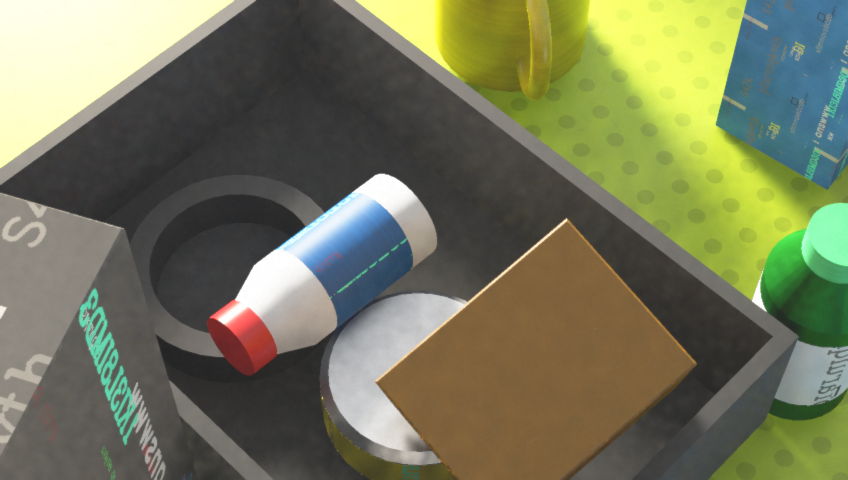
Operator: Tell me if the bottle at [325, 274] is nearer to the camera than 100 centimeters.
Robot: yes
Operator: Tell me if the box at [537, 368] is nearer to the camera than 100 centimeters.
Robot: yes
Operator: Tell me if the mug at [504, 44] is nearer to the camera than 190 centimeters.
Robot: yes
